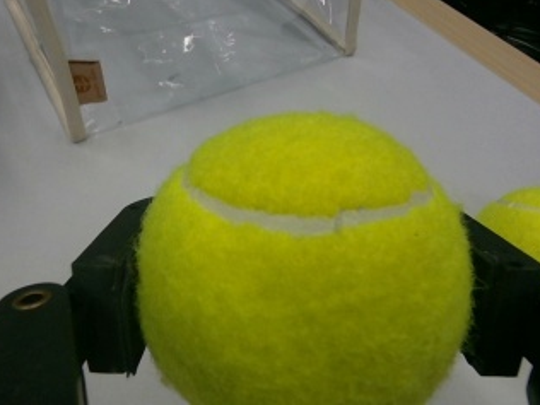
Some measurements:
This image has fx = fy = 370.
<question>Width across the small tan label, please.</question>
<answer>1.7 cm</answer>
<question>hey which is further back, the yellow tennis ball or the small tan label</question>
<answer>the small tan label</answer>
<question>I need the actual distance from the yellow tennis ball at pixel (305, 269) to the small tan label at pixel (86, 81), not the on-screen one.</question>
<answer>22.1 cm</answer>
